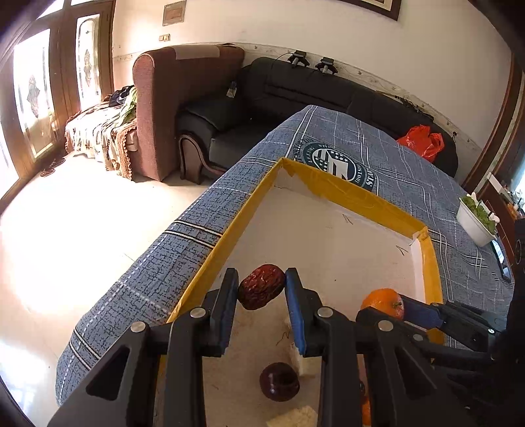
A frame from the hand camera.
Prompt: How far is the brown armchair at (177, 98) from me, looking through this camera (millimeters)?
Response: 965 millimeters

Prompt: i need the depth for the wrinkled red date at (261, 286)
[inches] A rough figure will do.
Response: 4 inches

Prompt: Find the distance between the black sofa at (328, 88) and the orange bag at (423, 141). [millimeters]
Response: 735 millimeters

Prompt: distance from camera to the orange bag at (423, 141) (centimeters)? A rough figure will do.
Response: 78 centimeters

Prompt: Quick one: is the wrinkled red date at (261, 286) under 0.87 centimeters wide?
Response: nope

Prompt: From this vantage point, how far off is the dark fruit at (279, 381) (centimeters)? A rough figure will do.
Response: 10 centimeters

